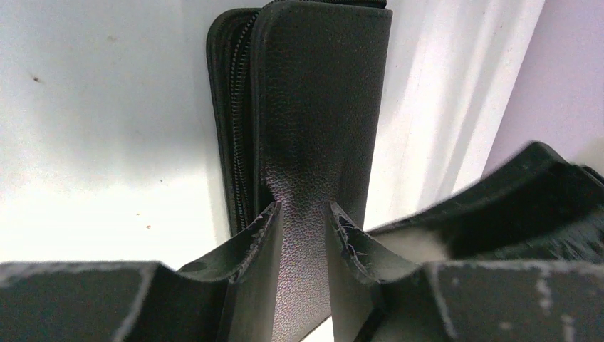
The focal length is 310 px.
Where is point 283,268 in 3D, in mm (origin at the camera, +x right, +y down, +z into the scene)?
(-12, 56, 176)

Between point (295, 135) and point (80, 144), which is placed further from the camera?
point (295, 135)

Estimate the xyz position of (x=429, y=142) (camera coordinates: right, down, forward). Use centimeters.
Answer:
(14.3, -3.3, 34.9)

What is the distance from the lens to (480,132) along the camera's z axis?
1.683ft

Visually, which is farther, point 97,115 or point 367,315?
point 97,115

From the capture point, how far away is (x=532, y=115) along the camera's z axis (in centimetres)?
60.8

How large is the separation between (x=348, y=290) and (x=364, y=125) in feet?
0.45

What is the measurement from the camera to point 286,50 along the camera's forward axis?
130 millimetres

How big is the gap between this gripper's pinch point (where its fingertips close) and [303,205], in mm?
24

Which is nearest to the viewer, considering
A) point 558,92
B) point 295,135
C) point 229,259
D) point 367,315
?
point 367,315

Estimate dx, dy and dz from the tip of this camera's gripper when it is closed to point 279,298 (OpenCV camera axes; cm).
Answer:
(-1.3, 5.7, 3.4)

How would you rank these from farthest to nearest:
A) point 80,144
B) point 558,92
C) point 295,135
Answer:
point 558,92
point 295,135
point 80,144

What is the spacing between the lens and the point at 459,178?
50.7 centimetres

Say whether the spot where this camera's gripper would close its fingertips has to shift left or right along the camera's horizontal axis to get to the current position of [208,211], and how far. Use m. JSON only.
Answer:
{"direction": "left", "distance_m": 0.046}

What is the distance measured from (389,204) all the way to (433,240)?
0.12 metres

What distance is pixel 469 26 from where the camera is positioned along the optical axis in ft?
1.06

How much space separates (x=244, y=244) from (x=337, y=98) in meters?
0.10

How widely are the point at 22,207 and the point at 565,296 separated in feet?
0.44

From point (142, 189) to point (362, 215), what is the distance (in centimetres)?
15.8

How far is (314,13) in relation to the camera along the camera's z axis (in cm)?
13.4

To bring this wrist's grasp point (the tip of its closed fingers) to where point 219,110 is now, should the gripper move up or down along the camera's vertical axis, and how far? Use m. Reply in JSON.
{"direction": "up", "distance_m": 0.045}

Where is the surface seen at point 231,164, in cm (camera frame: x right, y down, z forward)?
(-3.4, -0.3, 14.2)

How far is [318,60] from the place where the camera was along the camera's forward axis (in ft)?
0.48

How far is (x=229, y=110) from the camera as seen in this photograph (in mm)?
132

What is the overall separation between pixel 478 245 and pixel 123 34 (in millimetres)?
218

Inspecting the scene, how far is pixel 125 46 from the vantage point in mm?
103

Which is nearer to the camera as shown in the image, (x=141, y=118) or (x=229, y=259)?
(x=229, y=259)
